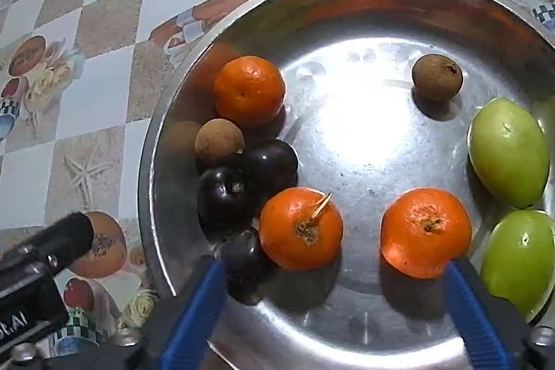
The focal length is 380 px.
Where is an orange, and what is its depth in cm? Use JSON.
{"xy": [426, 228], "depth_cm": 14.4}
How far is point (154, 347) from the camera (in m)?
0.070
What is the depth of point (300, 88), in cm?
20.6
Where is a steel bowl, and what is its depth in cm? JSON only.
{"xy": [351, 344], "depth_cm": 16.3}
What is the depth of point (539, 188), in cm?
14.9
